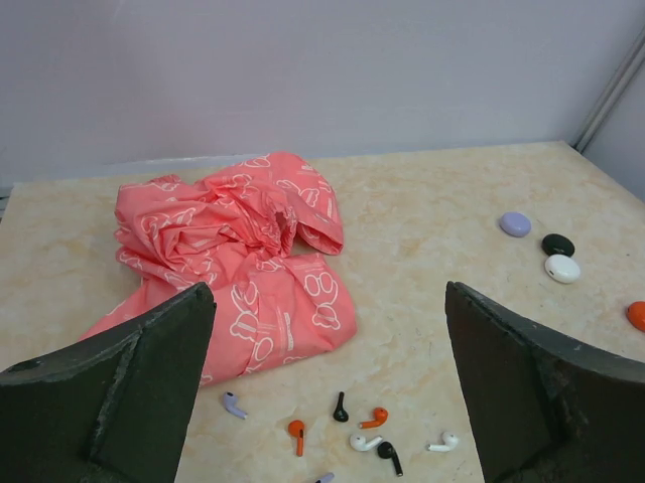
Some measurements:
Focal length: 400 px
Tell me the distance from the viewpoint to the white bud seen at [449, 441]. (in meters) Estimated at 0.396 m.
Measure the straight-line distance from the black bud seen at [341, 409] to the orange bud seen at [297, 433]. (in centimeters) It's about 5.0 cm.
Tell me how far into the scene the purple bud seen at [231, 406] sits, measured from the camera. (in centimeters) I'd estimate 39.6 cm.
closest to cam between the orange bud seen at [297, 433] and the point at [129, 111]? The orange bud seen at [297, 433] sits closer.
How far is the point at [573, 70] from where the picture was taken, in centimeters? It's 79.5 cm away.
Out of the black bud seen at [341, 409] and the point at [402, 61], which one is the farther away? I'd go with the point at [402, 61].
